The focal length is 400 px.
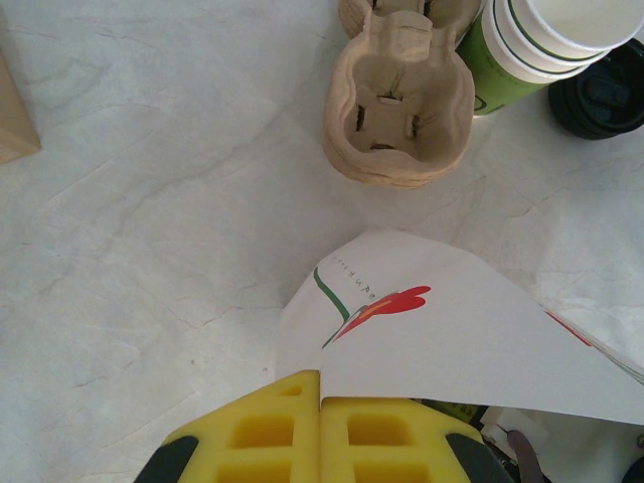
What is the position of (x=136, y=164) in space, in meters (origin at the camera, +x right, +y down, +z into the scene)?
(-0.153, -0.067, 0.335)

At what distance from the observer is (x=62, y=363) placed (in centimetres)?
31.6

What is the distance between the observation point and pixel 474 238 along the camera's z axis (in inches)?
14.58

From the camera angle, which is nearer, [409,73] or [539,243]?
[409,73]

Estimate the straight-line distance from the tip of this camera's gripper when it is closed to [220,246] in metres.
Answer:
0.262

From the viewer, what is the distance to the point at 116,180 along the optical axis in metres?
0.332

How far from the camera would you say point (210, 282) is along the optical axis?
1.103 feet

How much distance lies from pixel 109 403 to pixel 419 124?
0.340 m

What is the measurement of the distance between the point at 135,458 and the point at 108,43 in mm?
350

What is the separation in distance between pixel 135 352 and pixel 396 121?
0.289m

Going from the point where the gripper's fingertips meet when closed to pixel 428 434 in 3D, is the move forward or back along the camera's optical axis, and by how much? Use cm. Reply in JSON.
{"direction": "back", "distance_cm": 3.0}

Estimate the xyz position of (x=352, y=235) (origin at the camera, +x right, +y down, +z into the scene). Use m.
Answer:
(0.032, -0.006, 0.354)

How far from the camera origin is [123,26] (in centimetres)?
34.1

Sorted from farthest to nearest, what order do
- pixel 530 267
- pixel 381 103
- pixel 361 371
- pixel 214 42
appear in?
1. pixel 530 267
2. pixel 214 42
3. pixel 381 103
4. pixel 361 371

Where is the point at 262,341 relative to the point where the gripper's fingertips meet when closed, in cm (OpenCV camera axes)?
(-4.7, 4.9, 24.5)

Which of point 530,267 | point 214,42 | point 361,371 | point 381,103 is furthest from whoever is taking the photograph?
point 530,267

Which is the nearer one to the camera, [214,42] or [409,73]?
[409,73]

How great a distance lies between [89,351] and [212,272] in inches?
4.62

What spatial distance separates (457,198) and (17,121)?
373 millimetres

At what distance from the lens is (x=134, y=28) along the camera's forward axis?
342 mm

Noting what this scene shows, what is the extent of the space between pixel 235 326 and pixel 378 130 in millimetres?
203

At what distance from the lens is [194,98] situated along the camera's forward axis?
0.345 meters

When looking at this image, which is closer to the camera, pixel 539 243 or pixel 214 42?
pixel 214 42

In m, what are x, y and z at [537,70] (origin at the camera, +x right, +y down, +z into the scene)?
(0.151, -0.117, 0.267)

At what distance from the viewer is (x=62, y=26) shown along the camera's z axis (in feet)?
1.097

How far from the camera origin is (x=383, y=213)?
1.182 feet

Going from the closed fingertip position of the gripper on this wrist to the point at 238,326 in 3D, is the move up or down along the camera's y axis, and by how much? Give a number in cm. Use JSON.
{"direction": "down", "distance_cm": 3.6}
